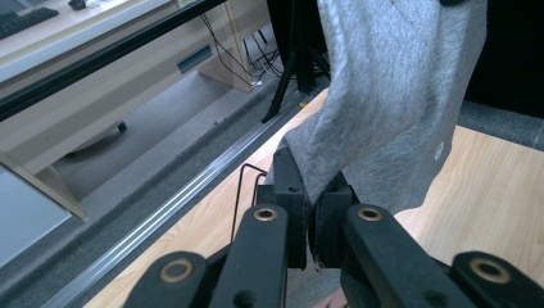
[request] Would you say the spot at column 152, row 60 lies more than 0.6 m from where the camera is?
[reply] yes
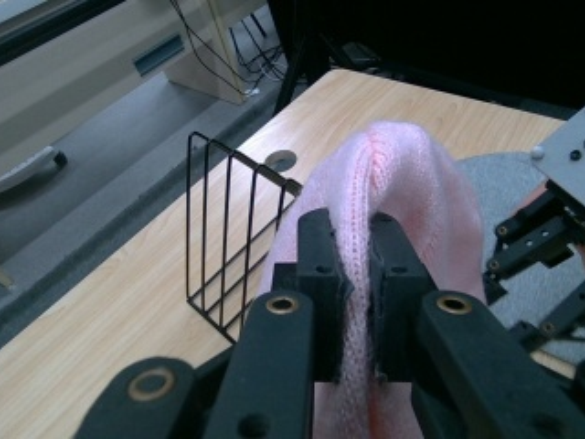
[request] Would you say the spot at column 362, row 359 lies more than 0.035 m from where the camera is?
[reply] yes
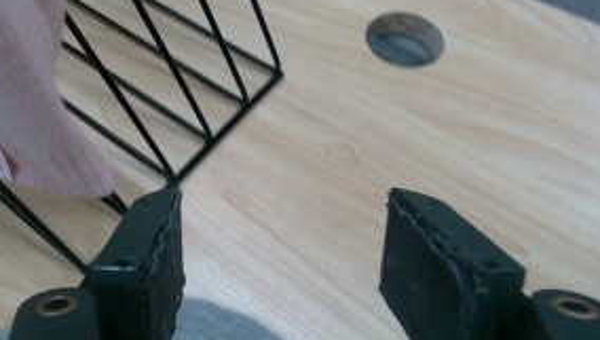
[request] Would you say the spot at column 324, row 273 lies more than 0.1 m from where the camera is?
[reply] yes
